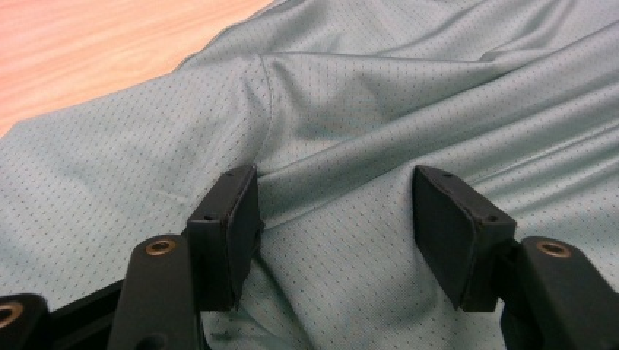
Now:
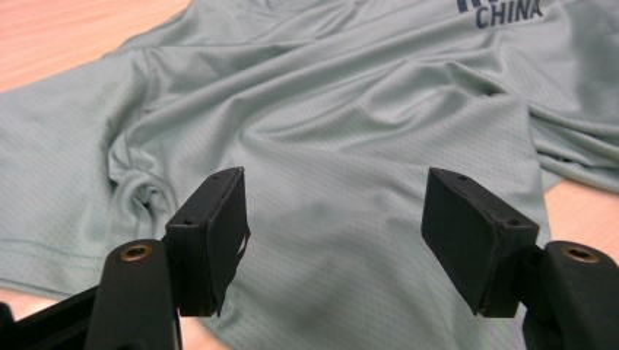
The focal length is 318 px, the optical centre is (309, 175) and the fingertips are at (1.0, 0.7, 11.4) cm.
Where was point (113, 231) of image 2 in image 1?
out of view
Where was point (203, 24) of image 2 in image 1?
[334, 8]
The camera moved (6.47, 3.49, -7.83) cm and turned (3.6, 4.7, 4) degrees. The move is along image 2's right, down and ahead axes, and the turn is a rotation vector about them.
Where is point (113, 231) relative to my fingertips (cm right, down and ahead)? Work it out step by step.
Match in image 1: out of view, so can't triangulate
Depth by eye ~ 16.2 cm
Right of the camera = (x - centre x) * depth / focal length = (113 - 309) * 16.2 / 318 = -10.0 cm
Down from the camera = (y - centre y) * depth / focal length = (231 - 175) * 16.2 / 318 = 2.9 cm
Offset = (right, down, depth) - fingertips = (-10.0, 2.9, 16.2) - (1.0, 0.7, 11.4) = (-11.0, 2.2, 4.8) cm
Is that point where the fingertips would close? no
